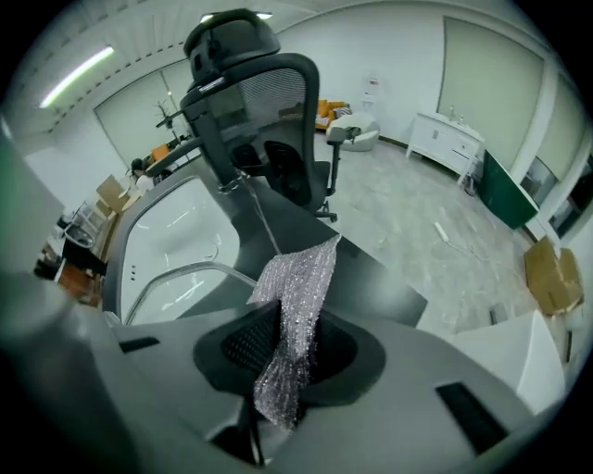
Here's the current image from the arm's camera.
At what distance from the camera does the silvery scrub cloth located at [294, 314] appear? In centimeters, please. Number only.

8.0

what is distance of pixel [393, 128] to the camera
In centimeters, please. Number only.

180.5

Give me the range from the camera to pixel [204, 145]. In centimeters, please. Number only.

20.8

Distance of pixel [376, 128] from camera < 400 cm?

Yes

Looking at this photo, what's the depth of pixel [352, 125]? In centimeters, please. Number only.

191.9

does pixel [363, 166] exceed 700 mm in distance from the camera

Yes

